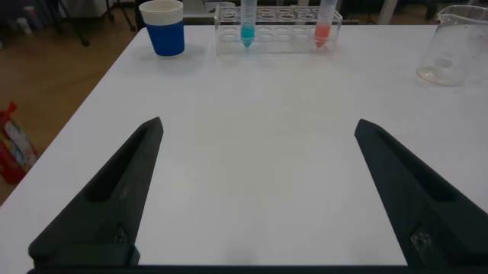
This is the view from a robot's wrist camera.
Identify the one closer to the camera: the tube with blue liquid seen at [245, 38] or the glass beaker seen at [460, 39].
The glass beaker
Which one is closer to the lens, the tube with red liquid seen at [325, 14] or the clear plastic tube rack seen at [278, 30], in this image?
The tube with red liquid
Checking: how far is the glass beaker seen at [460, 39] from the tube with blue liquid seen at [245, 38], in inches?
13.4 inches
